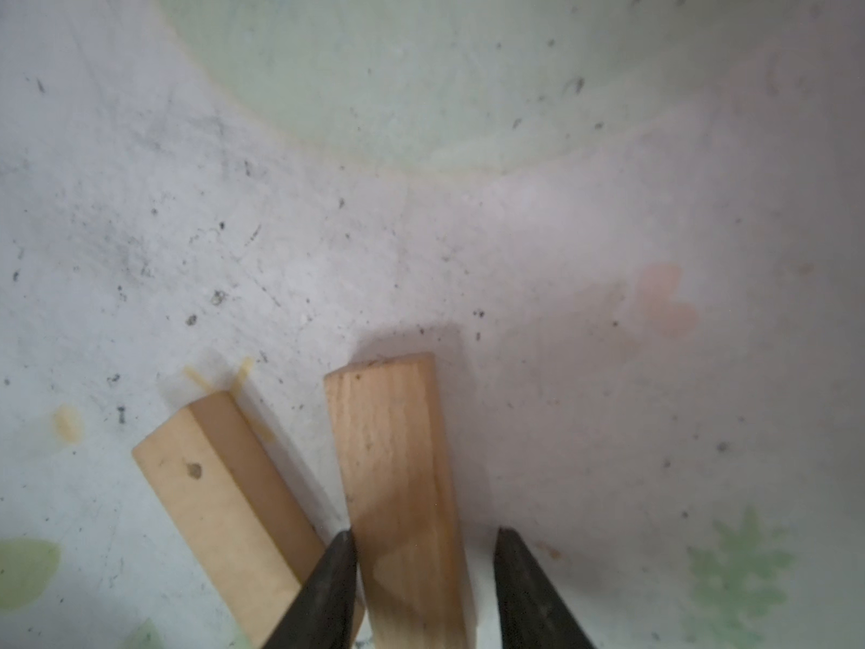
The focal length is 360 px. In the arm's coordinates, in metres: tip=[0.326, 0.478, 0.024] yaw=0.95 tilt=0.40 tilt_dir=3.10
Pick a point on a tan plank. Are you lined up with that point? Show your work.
Tan plank: pixel (394, 449)
Spot straight below the gripper: (421, 552)
Offset right in the picture ≈ -0.005 m
Offset up in the picture ≈ 0.028 m
Picture right, in the arm's axes = (cos(yaw), sin(yaw)) = (cos(0.95), sin(0.95)) = (0.582, 0.813)
Picture up, in the arm's axes = (-sin(yaw), cos(yaw)) = (-0.813, 0.582)
Move = offset right × picture right + offset up × picture up = -0.005 × (0.582, 0.813) + 0.028 × (-0.813, 0.582) = (-0.026, 0.012) m
New position = tip + move = (0.326, 0.478) + (-0.026, 0.012) = (0.300, 0.490) m
Distance to move = √((-0.026)² + 0.012²) = 0.029 m
Lined up (within 0.02 m)? 0.029 ≥ 0.02, so no
